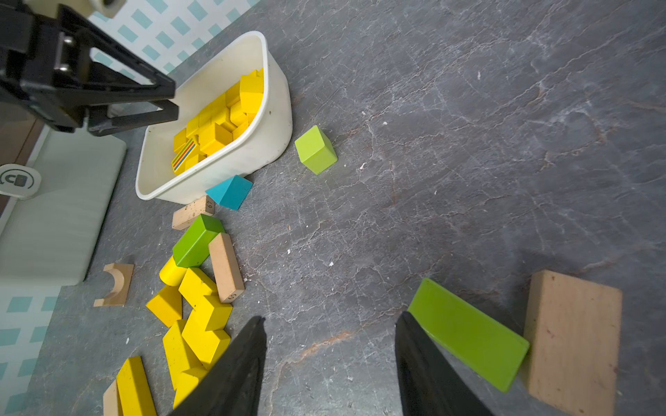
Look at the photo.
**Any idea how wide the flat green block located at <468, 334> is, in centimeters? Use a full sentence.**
The width of the flat green block located at <468, 334> is 2.9 centimeters.

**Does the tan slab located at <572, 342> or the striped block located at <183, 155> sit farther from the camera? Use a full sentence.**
Measured from the camera, the farther of the tan slab located at <572, 342> and the striped block located at <183, 155> is the striped block.

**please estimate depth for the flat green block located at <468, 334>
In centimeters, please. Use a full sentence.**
From the lens, the flat green block located at <468, 334> is about 13.6 centimeters away.

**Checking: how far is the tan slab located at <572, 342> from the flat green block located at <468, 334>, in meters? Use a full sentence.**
The estimated distance from the flat green block located at <468, 334> to the tan slab located at <572, 342> is 0.045 meters.

